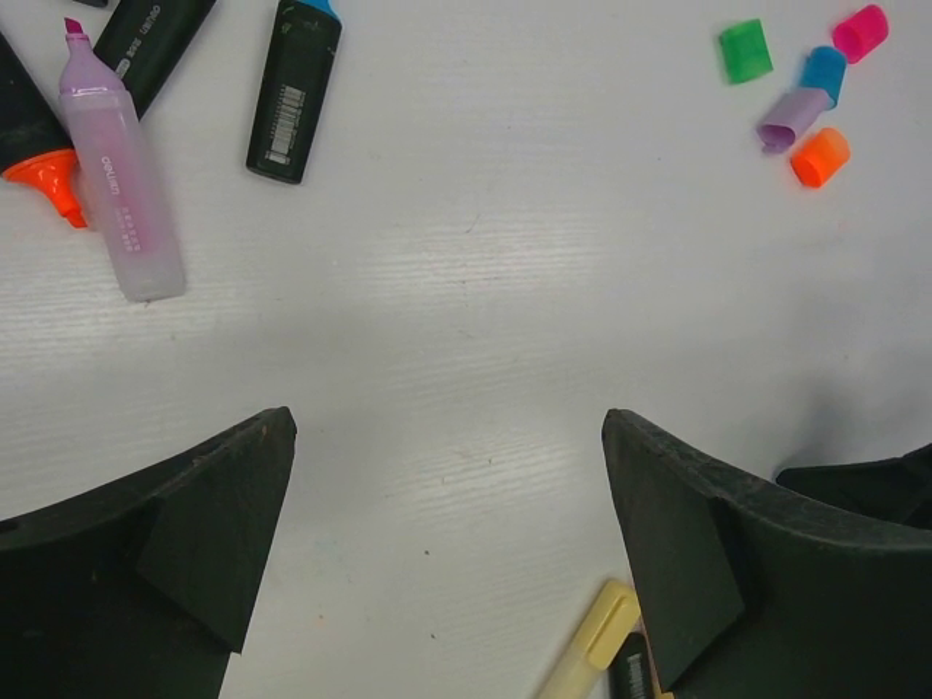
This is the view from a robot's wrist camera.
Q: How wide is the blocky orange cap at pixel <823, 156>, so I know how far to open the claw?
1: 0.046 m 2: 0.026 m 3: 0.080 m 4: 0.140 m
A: 2
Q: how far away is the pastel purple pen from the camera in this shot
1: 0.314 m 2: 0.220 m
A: 2
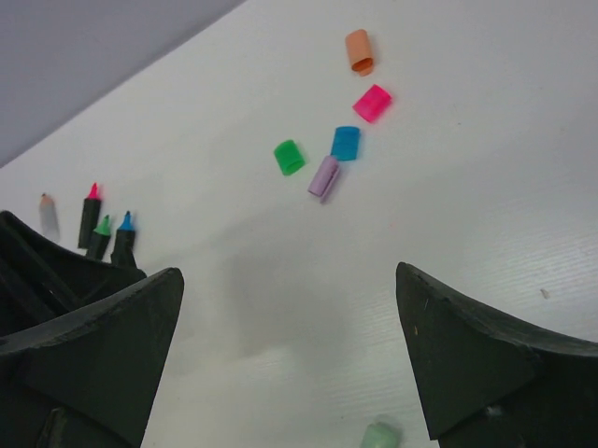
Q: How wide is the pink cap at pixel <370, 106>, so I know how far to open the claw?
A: 0.032 m.
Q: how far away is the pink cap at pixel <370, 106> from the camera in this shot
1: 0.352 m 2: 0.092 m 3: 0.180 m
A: 1
